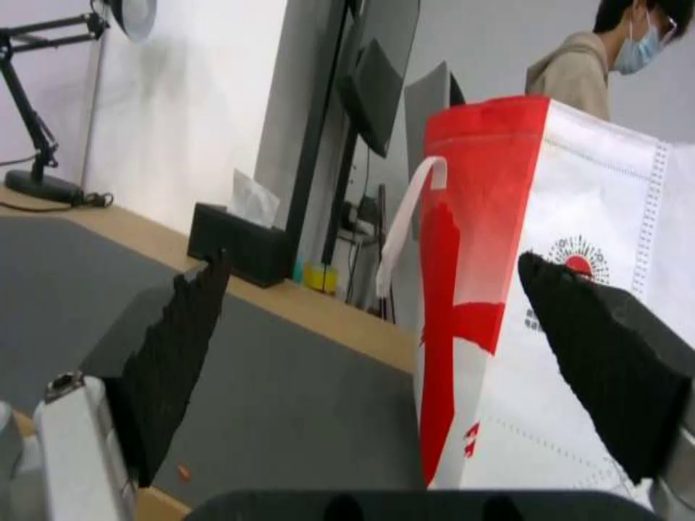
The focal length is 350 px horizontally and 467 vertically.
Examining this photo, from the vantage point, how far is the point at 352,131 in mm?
1527

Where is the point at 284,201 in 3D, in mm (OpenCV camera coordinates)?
(-210, -146, 1129)

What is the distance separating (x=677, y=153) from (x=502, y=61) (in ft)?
9.267

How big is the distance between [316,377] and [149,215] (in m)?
0.768

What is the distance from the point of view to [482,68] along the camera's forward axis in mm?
2704

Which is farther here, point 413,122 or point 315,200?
point 413,122

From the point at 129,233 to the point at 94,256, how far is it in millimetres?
216

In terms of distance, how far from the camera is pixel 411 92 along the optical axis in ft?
6.387

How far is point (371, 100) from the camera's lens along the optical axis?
1157 millimetres

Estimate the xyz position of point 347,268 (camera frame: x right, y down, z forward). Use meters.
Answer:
(-0.012, 0.027, 2.015)

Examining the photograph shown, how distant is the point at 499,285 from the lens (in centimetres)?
25.7

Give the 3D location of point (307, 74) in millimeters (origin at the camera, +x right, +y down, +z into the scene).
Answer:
(-130, -439, 1084)

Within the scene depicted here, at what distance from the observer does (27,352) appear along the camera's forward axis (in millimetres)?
346

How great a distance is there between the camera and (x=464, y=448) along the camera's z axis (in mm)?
261

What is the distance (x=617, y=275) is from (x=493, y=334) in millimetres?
89

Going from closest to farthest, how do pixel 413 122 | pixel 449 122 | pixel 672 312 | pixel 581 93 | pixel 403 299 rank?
pixel 672 312, pixel 449 122, pixel 581 93, pixel 413 122, pixel 403 299

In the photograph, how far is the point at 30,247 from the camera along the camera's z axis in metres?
0.551

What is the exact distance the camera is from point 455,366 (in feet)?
0.902

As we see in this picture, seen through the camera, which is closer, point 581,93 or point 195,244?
point 195,244

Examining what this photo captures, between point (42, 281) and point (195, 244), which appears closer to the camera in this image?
point (42, 281)

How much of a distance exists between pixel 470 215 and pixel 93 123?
1.167m

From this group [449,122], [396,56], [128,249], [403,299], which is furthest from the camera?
[403,299]

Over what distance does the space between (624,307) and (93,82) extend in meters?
1.269
